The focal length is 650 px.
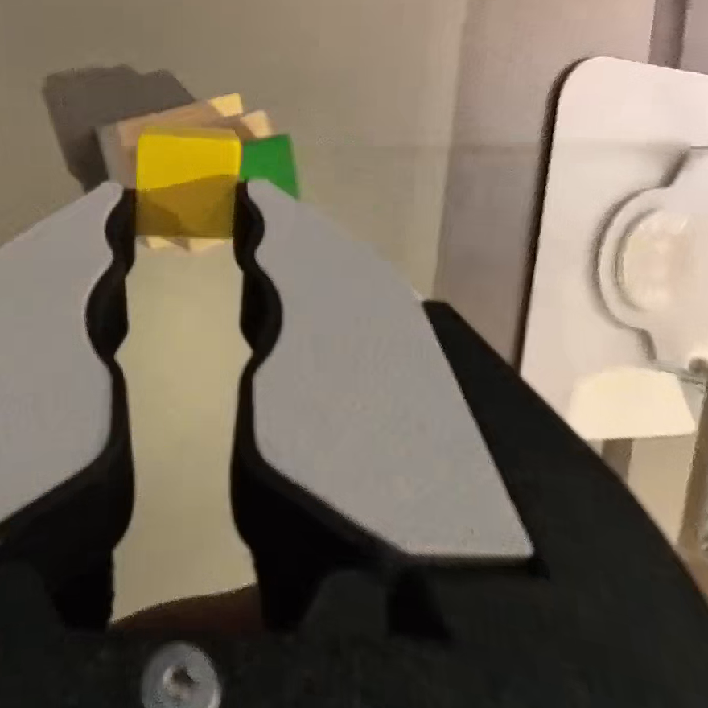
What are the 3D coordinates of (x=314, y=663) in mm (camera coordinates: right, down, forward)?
(-4, 24, 56)

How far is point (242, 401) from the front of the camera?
0.261ft

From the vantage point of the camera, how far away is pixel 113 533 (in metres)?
0.075

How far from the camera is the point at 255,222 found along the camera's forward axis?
0.362 feet

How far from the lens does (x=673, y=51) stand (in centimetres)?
42.4

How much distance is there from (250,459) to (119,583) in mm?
293

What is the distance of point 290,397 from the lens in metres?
0.081

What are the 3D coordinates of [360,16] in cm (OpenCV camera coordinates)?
(0.3, -16.8, 31.1)

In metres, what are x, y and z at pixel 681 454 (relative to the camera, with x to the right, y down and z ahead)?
(0.203, 0.059, 0.517)

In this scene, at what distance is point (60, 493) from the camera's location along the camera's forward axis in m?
0.065

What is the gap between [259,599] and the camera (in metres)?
0.309

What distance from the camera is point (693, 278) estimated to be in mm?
466

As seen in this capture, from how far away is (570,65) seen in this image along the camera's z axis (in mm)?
387
